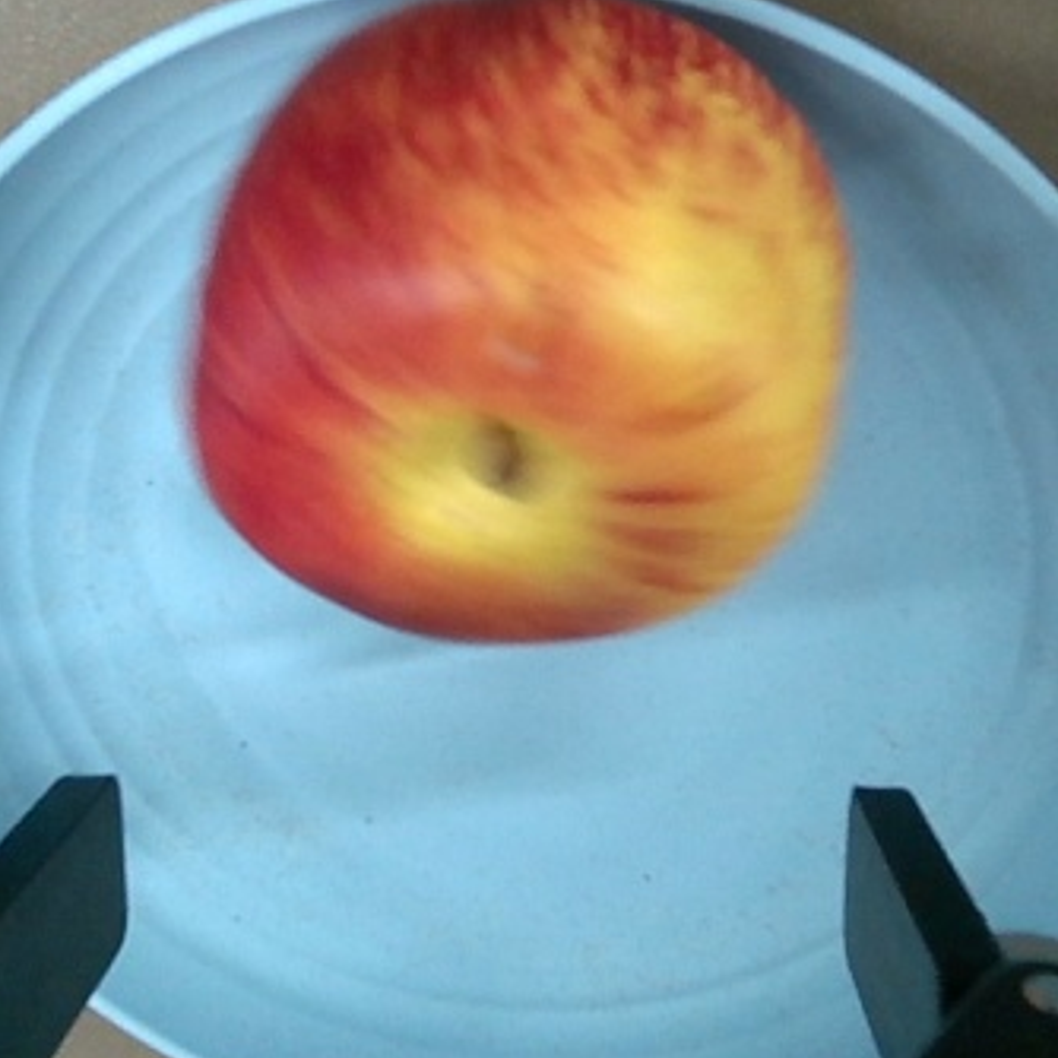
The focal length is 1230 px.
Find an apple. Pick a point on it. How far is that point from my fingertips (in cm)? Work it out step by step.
Where the fingertips would meet: at (487, 857), depth ≈ 16.4 cm
Apple: at (524, 331), depth ≈ 11.3 cm
Forward = object depth − fingertip depth = 11.3 − 16.4 = -5.1 cm
Right of the fingertips ≈ 0.7 cm
Down from the fingertips ≈ -6.8 cm
Total distance = √(forward² + right² + down²) = √((-5.1)² + 0.7² + (-6.8)²) = 8.5 cm
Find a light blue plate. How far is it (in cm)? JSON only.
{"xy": [514, 894], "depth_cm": 21.8}
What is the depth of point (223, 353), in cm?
12.4
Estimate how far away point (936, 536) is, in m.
0.187
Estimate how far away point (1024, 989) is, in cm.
10.6
